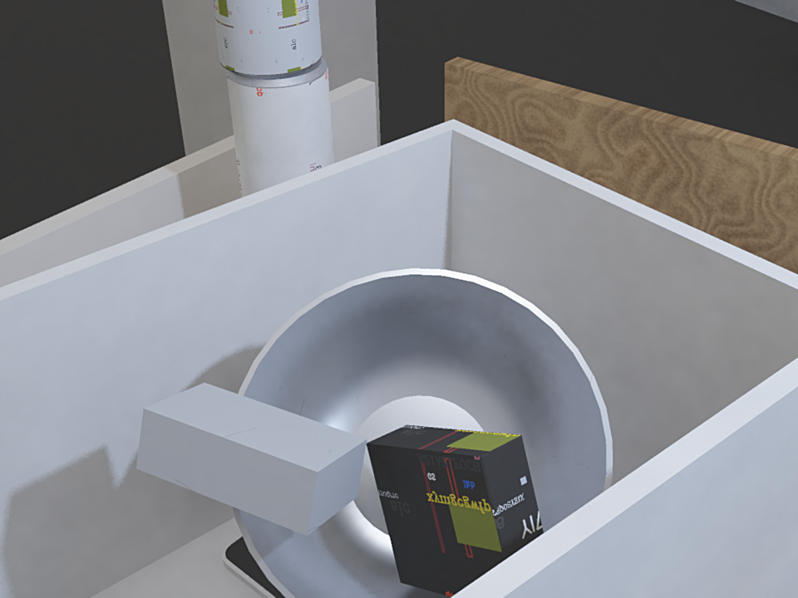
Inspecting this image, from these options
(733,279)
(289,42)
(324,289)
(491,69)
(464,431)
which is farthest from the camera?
(491,69)

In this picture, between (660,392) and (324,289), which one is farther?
(324,289)

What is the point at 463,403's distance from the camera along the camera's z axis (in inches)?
22.34

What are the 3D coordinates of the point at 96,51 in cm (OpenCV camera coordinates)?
(-104.0, -85.2, 356.2)

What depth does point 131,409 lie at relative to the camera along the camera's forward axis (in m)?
0.585

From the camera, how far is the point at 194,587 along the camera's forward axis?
630mm

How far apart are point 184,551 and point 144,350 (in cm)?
15.5

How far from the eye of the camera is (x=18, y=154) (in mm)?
2891

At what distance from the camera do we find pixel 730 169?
0.854 meters

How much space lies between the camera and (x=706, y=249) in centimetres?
53.0

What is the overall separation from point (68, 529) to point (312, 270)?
0.205m

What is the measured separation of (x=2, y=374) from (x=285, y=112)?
0.997 feet

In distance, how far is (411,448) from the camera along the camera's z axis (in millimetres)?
483

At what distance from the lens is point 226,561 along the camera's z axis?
63.7 cm

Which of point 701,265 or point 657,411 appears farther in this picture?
point 657,411

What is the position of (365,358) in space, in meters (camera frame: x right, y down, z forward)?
(-0.018, 0.032, 0.567)

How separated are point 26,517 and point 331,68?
3.690 ft
